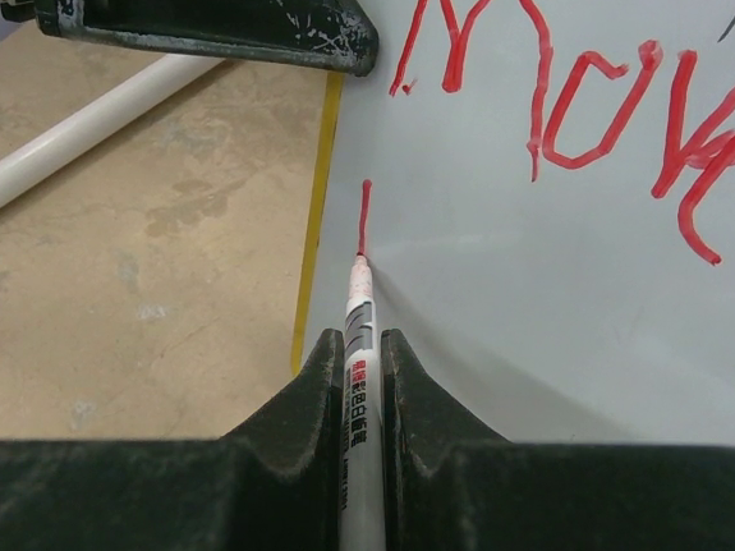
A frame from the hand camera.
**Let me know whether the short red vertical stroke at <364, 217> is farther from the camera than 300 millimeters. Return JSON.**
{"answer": false}

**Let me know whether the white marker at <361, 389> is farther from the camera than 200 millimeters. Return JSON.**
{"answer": false}

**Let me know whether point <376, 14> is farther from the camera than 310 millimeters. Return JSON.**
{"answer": false}

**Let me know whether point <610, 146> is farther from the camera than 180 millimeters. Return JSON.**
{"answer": false}

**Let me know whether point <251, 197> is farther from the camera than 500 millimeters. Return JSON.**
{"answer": false}

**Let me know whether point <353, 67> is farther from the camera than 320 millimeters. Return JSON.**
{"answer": false}

